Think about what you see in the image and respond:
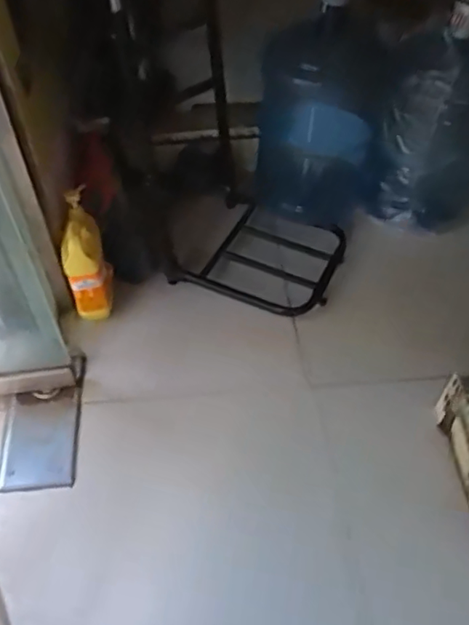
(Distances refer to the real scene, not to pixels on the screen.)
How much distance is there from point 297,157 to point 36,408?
2.781 feet

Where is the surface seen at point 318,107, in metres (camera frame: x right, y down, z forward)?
(0.190, -0.465, 1.295)

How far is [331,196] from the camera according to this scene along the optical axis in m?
1.431

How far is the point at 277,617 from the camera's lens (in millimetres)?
953

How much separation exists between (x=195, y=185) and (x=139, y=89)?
0.263 m

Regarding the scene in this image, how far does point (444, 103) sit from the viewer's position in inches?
45.42

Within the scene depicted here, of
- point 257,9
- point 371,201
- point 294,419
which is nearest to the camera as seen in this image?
point 294,419

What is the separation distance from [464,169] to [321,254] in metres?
0.348

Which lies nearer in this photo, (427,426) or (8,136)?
(8,136)

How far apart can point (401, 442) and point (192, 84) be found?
86.7cm

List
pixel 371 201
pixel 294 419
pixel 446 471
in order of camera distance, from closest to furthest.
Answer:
1. pixel 446 471
2. pixel 294 419
3. pixel 371 201

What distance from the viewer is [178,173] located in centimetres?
143.2

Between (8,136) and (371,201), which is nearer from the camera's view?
(8,136)

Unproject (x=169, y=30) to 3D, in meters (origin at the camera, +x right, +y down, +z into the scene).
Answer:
(-0.138, -0.592, 1.194)

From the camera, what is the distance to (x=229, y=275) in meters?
1.271

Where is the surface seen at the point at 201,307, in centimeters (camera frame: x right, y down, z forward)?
(-7.2, -1.1, 124.7)

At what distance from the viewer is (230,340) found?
3.936 ft

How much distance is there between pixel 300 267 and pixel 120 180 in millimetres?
478

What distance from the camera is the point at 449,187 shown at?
1.263 meters

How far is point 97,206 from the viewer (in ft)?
4.342

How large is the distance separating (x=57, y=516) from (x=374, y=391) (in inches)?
25.01

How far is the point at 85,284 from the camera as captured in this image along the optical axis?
3.701 ft

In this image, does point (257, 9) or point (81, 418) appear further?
point (257, 9)
